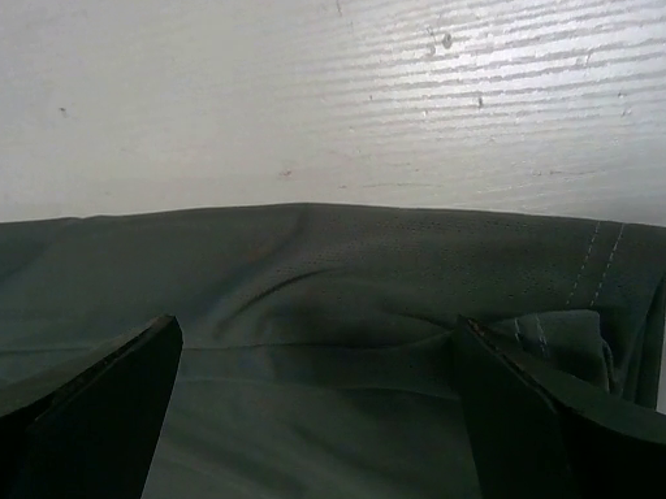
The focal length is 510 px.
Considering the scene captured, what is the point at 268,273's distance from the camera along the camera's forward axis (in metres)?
0.201

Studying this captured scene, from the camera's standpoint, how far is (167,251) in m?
0.225

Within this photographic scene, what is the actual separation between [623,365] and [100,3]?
0.249 m

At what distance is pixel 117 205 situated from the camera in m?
0.246

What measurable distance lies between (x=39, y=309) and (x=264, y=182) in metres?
0.150

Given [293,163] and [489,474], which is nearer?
[489,474]

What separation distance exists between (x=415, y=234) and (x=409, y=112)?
0.042 meters

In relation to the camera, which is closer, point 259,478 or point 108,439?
point 108,439

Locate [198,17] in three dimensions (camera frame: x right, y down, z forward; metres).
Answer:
(-0.054, -0.093, 0.207)

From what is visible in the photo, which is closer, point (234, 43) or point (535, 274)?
point (535, 274)

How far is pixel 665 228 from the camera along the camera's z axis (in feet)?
0.489

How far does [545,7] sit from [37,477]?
6.75 inches

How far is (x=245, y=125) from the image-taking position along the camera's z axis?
8.14 inches

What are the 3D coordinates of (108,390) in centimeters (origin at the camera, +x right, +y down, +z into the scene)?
(-4.5, 2.8, 10.1)

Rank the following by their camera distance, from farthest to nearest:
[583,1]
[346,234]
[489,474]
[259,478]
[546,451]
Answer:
[259,478] → [346,234] → [583,1] → [489,474] → [546,451]

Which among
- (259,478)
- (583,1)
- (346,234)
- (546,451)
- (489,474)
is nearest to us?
(546,451)

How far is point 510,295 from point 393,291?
4.0cm

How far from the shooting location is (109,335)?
0.246 metres

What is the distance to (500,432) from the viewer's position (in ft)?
0.353

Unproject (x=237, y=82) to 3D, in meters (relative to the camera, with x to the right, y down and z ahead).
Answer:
(-0.038, -0.066, 0.205)

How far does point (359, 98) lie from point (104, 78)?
12.7cm

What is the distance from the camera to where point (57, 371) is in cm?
9.6

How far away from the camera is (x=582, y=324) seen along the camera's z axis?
146 millimetres
